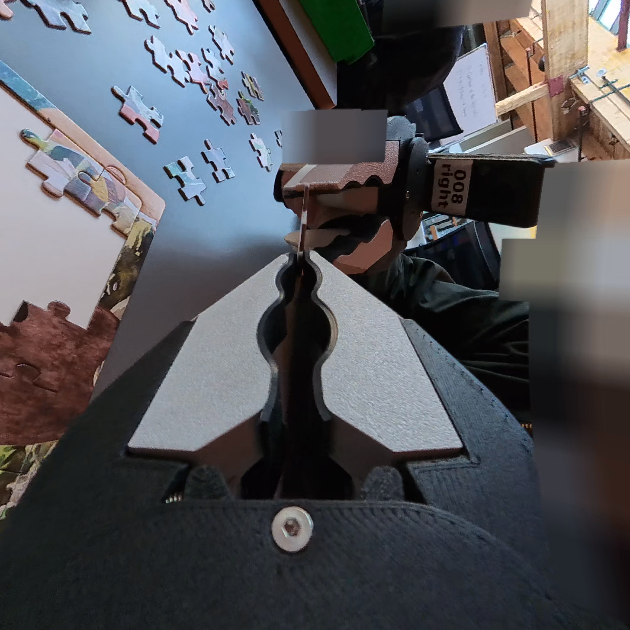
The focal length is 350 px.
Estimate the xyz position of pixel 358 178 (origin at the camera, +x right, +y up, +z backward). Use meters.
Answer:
(0.023, 0.072, -0.176)

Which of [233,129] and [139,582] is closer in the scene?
[139,582]

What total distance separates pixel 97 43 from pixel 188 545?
1.054ft

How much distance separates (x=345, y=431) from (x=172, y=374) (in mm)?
41

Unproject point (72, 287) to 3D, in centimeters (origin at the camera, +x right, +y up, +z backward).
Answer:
(-13.0, 1.6, -18.1)

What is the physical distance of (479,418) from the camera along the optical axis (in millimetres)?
73

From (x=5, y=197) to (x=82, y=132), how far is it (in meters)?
0.07

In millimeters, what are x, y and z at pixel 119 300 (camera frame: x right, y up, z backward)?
(-117, 10, -204)

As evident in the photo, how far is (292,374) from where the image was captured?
1.141 ft

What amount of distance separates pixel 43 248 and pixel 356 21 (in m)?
0.87

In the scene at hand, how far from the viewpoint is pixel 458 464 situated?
0.07m

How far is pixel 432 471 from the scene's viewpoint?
0.211ft

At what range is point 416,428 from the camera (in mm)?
71

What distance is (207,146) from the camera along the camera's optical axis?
1.038ft

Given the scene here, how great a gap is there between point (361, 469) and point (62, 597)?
0.05m

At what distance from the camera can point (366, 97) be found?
1026mm

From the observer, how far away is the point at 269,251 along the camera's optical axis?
1.221ft

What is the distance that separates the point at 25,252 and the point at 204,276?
0.12 metres

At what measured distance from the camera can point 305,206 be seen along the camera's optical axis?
0.506ft
